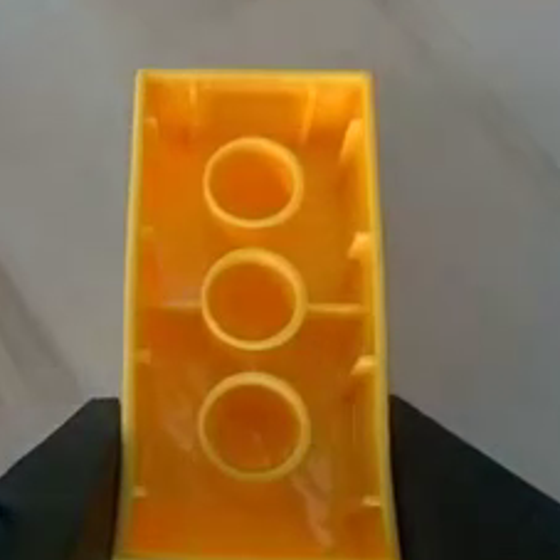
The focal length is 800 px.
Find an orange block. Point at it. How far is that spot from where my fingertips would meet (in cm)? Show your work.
Where the fingertips would meet: pixel (242, 443), depth ≈ 11.0 cm
Orange block: pixel (257, 482), depth ≈ 9.3 cm
Ahead = object depth - fingertip depth = 9.3 - 11.0 = -1.7 cm
Right of the fingertips ≈ 0.0 cm
Down from the fingertips ≈ 0.2 cm
Distance = √(ahead² + right² + down²) = √((-1.7)² + 0.0² + 0.2²) = 1.7 cm
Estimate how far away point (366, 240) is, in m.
0.100
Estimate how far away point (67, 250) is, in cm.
13.8
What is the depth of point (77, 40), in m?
0.151
